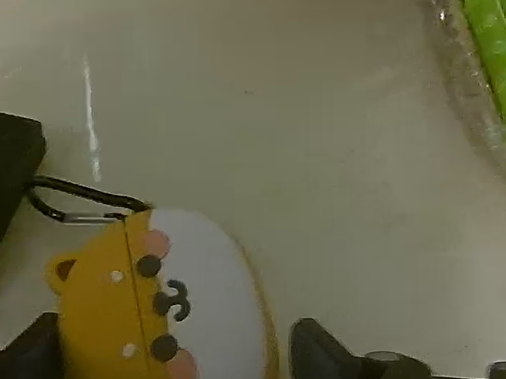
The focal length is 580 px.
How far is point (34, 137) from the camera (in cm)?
19.3
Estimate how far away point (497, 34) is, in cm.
22.9
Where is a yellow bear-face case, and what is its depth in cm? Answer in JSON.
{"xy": [169, 353], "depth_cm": 11.2}
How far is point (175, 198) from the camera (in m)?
0.202
